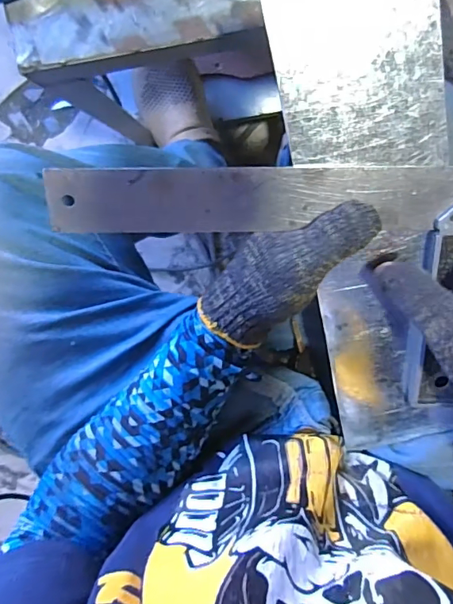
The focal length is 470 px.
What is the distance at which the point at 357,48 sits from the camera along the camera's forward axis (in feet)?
0.838

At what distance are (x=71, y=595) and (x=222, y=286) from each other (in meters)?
0.206

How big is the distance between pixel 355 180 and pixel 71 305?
242 mm

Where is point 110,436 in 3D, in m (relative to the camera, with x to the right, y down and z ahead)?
(-0.081, 0.093, 0.355)

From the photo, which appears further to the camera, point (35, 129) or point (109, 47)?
point (35, 129)

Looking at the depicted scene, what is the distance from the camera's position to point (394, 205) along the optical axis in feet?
0.965

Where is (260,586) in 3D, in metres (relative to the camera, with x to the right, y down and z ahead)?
(0.019, 0.146, 0.264)

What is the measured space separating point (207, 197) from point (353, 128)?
10.2 centimetres

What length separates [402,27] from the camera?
0.813ft

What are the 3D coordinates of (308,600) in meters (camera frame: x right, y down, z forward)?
(0.046, 0.159, 0.273)

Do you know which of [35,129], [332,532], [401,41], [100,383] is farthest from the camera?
[35,129]

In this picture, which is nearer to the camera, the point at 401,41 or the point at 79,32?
the point at 401,41

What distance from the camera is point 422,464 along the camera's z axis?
0.393 metres

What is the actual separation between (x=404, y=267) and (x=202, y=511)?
0.227 meters

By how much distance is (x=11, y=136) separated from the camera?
0.901 meters

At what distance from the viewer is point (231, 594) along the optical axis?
0.844 feet

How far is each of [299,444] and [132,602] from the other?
0.502ft

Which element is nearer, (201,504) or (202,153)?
(201,504)

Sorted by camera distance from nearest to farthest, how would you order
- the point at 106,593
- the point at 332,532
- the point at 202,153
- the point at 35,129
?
the point at 106,593
the point at 332,532
the point at 202,153
the point at 35,129

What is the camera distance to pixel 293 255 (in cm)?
29.3

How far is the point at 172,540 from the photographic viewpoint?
342 mm

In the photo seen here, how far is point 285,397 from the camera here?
407mm

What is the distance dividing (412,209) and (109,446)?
266mm
